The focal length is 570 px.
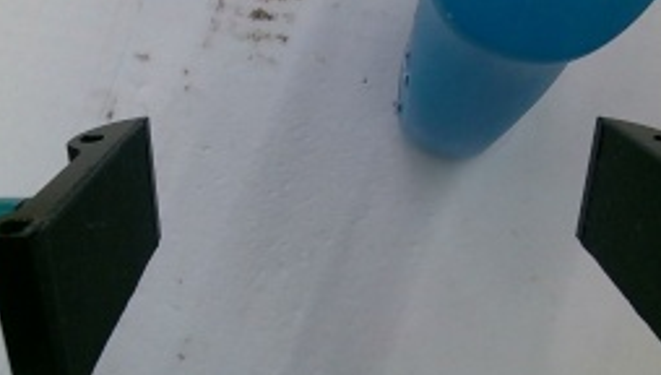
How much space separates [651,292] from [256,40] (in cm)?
21.1

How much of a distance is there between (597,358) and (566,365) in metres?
0.013

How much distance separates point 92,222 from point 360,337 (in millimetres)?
180

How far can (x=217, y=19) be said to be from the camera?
26.6cm

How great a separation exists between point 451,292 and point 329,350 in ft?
0.188

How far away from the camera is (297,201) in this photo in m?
0.254

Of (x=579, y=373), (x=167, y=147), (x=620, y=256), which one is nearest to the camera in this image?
(x=620, y=256)

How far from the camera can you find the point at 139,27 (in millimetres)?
269

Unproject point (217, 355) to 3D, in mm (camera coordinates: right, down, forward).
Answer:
(-49, 72, 250)

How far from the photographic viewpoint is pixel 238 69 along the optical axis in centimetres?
26.2

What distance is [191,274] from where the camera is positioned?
25.4 cm

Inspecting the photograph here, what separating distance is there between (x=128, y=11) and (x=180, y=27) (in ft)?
0.094

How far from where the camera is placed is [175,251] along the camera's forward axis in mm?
256

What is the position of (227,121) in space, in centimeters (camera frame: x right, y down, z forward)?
(-4.8, -3.1, 26.0)

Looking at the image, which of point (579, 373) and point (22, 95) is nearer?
point (579, 373)

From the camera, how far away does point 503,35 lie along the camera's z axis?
0.343 ft

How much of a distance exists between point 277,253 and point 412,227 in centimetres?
6.0

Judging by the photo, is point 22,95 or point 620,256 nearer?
point 620,256

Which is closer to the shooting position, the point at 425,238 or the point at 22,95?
the point at 425,238

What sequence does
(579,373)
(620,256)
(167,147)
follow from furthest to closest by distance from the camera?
(167,147) > (579,373) > (620,256)

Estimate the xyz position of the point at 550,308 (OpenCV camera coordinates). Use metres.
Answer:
(0.091, 0.050, 0.241)

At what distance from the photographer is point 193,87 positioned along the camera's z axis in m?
0.263

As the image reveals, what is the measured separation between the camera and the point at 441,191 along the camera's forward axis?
24.9 cm
